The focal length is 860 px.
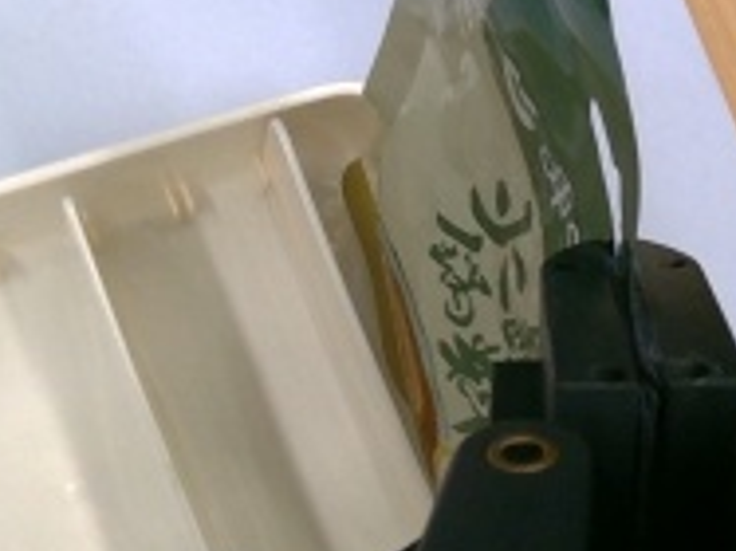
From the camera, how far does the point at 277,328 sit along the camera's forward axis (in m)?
0.26

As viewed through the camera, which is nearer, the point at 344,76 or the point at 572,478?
the point at 572,478

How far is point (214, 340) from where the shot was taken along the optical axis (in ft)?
0.84

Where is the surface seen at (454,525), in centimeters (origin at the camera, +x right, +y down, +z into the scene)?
(0.6, 1.8, 6.3)

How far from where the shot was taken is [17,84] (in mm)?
255

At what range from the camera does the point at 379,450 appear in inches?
10.32

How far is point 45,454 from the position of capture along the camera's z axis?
245 mm

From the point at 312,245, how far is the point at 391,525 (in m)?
0.09

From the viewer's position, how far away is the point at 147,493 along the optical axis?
0.814ft

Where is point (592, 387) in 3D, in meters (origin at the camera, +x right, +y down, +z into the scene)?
(0.021, 0.010, 0.077)

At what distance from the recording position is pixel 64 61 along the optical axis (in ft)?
0.85

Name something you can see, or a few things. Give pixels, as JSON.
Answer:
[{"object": "pouch", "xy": [497, 151]}]

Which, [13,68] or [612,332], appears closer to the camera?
[612,332]

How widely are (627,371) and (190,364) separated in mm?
190

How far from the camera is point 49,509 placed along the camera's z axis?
0.802 ft

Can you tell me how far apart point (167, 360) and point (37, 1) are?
0.348 feet

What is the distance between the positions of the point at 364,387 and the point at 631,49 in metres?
0.15

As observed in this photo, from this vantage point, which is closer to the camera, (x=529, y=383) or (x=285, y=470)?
(x=529, y=383)
